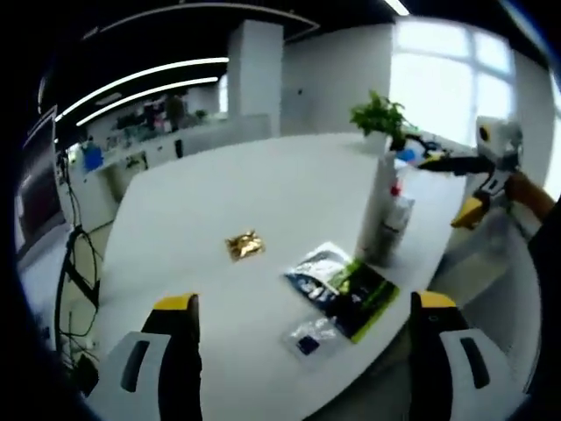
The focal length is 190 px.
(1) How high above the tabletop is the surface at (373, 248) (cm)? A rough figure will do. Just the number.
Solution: 4
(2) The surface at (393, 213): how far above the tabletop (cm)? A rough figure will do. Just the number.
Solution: 11
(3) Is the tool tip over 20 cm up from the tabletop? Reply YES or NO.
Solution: NO
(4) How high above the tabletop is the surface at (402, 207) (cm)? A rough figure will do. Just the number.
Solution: 12
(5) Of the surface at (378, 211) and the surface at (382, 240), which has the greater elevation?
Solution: surface at (378, 211)
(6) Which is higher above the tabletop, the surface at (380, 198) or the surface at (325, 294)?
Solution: surface at (380, 198)
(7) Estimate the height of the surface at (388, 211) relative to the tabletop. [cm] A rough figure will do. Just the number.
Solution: 11
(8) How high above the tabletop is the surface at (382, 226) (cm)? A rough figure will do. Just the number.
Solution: 8
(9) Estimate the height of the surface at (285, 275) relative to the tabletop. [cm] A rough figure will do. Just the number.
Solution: 0
